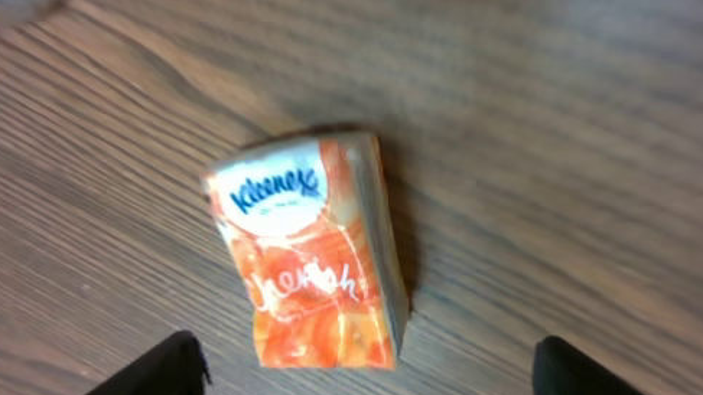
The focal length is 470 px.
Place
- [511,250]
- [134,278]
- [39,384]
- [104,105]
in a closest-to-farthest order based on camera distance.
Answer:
[511,250] → [104,105] → [134,278] → [39,384]

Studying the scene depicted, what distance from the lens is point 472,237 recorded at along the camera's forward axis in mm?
155

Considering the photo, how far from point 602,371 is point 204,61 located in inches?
5.74

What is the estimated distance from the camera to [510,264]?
0.15 metres

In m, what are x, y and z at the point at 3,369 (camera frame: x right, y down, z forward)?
(-0.176, 0.088, 0.249)

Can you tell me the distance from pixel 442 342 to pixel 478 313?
0.02 meters

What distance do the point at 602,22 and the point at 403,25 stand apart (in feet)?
0.18

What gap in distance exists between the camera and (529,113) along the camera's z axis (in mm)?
137

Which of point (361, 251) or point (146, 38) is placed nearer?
point (361, 251)

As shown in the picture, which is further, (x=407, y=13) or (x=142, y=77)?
(x=142, y=77)

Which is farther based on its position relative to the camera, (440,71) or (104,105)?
(104,105)

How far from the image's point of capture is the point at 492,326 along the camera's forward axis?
0.538 feet

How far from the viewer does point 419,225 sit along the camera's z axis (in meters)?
0.16

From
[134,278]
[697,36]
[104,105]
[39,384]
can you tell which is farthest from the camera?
[39,384]

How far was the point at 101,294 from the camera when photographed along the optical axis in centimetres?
21.2

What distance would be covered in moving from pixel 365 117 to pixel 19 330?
0.21 metres

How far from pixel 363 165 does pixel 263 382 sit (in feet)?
0.39

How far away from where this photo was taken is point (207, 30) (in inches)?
6.17

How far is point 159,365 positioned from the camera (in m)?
0.08

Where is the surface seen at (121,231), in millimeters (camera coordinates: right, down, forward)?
(-93, 14, 196)

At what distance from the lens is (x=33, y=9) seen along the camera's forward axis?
0.16 m

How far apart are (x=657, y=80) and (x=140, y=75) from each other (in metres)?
0.17

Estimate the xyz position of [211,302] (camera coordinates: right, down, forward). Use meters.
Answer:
(-0.057, 0.043, 0.196)
